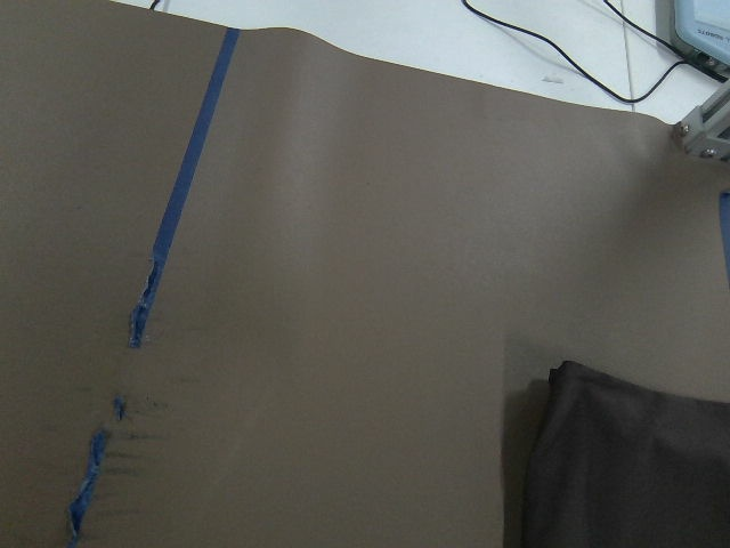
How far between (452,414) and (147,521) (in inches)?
6.90

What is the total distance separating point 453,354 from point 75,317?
8.85 inches

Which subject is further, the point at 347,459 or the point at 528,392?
the point at 528,392

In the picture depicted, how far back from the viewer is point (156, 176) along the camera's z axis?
34.8cm

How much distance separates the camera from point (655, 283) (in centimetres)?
37.8

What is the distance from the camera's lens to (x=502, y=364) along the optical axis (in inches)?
13.23

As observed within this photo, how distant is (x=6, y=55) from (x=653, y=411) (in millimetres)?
497

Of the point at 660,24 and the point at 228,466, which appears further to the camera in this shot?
the point at 660,24

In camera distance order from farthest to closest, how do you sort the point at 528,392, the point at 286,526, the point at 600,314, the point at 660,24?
the point at 660,24 > the point at 600,314 > the point at 528,392 > the point at 286,526

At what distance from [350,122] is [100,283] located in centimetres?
20.2

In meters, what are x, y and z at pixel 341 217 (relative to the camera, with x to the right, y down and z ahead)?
(-0.016, -0.040, 0.358)

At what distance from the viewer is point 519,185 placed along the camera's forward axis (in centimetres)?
39.3

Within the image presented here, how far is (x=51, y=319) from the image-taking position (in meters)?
0.302

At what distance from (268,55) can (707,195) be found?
1.179 ft

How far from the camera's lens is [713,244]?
40.0cm

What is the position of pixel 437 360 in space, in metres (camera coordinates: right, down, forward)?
(0.045, 0.052, 0.330)

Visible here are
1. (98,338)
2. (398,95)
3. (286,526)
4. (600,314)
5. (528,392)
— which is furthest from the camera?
(398,95)

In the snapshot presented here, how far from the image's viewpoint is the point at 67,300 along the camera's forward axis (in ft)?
1.008

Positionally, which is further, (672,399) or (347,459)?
(672,399)

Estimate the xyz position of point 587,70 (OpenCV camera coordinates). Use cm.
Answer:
(25.3, -23.5, 60.2)

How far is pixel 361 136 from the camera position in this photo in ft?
1.270

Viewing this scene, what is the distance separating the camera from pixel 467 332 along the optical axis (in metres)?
0.340

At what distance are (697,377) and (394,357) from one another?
0.683ft
